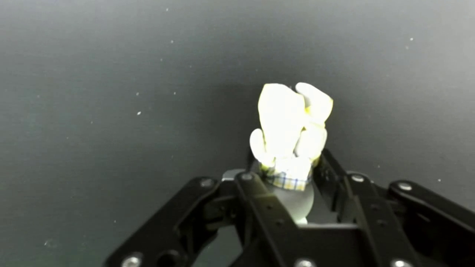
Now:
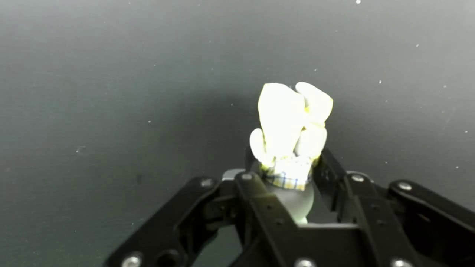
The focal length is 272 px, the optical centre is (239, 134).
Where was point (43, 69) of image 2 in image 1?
[9, 176]
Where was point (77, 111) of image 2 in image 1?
[44, 211]
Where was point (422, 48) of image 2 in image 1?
[381, 168]
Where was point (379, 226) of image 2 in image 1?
on the gripper
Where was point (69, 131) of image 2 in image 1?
[36, 228]
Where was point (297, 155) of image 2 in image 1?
moved
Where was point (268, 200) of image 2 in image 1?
on the gripper
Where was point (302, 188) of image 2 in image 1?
moved
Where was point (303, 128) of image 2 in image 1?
moved
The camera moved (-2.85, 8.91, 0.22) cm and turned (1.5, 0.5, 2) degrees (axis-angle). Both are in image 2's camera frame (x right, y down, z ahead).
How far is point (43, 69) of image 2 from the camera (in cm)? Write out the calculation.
Match in image 1: (9, 176)
Lens distortion: small
Corrected for the turn = (9, 176) rotated by (-1.5, -0.5, -2) degrees = (6, 192)
Disparity in y = 192 - 69 = 123 px
Pixels from centre = 192 - 134 = 58 px
Depth = (focal length * move down - pixels from centre * move ahead) / disparity = (272 * 8.91 - 58 * 0.22) / 123 = (2423.52 - 12.76) / 123 = 2410.76 / 123 = 19.6 cm
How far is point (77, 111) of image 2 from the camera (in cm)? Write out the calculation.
Match in image 1: (44, 211)
Lens distortion: small
Corrected for the turn = (44, 211) rotated by (-1.5, -0.5, -2) degrees = (42, 226)
Disparity in y = 226 - 111 = 115 px
Pixels from centre = 226 - 134 = 92 px
Depth = (focal length * move down - pixels from centre * move ahead) / disparity = (272 * 8.91 - 92 * 0.22) / 115 = (2423.52 - 20.24) / 115 = 2403.28 / 115 = 20.9 cm
